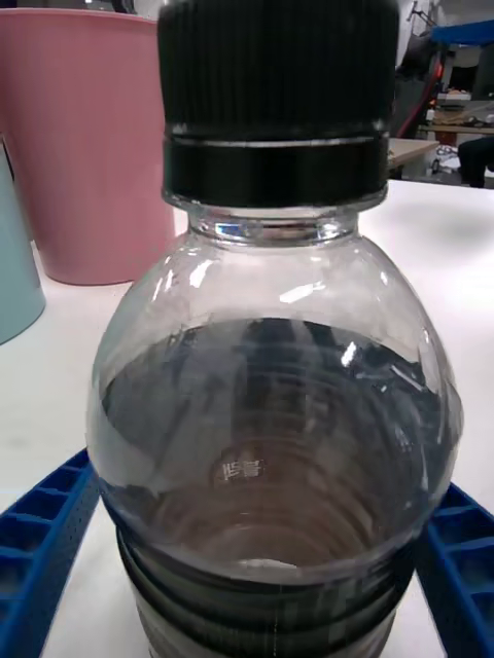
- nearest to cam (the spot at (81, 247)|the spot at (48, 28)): the spot at (48, 28)
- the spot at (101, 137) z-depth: 13.4 inches
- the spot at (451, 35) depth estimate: 17.4 inches
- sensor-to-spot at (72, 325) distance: 13.6 inches
